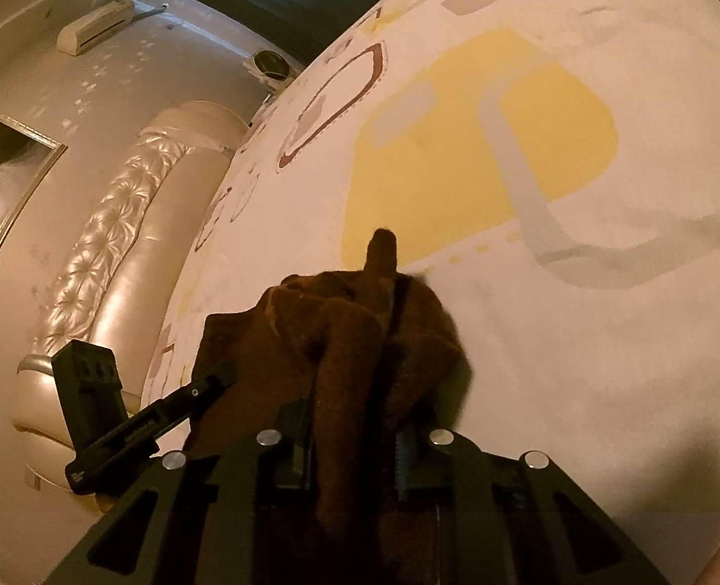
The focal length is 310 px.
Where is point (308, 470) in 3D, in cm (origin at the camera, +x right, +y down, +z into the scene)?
(-1.3, 4.6, 7.2)

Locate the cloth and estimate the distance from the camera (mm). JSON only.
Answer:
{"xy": [357, 338], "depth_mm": 97}

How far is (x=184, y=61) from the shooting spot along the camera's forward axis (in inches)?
64.21

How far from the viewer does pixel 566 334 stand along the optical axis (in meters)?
0.074

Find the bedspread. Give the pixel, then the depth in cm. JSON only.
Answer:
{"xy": [586, 327], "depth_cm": 6.9}

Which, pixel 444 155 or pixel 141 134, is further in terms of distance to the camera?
pixel 141 134

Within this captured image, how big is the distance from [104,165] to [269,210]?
60.16 inches

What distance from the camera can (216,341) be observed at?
22.8cm

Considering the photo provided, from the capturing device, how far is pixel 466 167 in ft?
0.431

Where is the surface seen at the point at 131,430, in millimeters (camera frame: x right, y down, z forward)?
(-139, 82, 138)

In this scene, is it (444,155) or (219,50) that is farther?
(219,50)

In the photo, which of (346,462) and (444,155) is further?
(444,155)

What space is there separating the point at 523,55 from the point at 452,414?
0.192 meters

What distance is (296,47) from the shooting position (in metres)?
2.020

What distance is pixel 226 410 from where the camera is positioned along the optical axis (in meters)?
0.186

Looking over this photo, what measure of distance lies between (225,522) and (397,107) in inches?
10.36

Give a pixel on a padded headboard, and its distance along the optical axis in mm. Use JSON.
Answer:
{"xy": [103, 256], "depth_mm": 939}

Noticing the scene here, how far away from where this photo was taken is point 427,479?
0.066 m

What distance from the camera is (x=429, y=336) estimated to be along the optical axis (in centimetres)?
10.2

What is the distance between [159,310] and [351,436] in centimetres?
116.8
